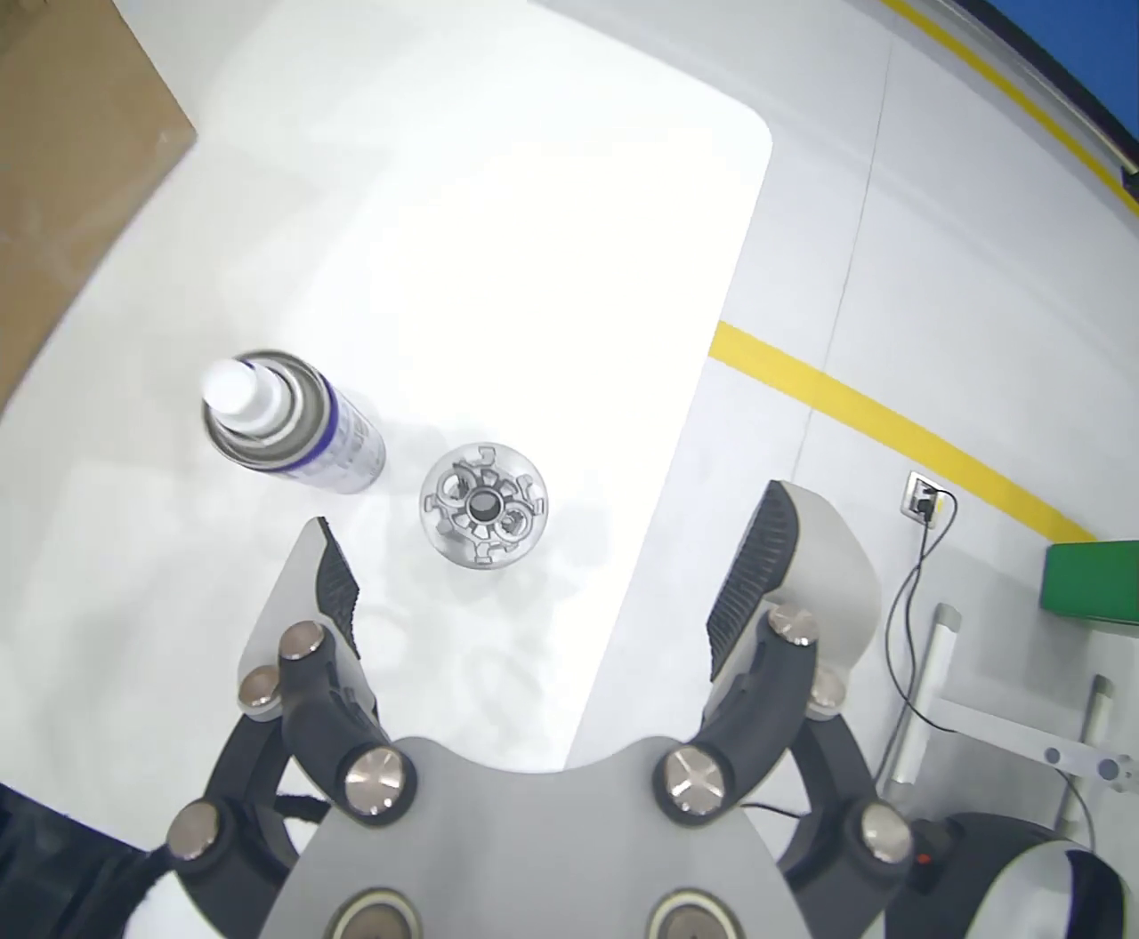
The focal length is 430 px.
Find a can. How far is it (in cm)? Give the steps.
Location: (289, 427)
Opposite edges: (278, 476), (308, 365)
Span in the image = √((308 − 278)² + (476 − 365)²) = 115 px
Real span ≈ 4.1 cm
Distance = focal length × real span / span in the image = 430 × 4.1 / 115 = 15.3 cm
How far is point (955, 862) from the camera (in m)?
0.80
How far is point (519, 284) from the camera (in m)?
0.26
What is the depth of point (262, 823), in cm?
6.7
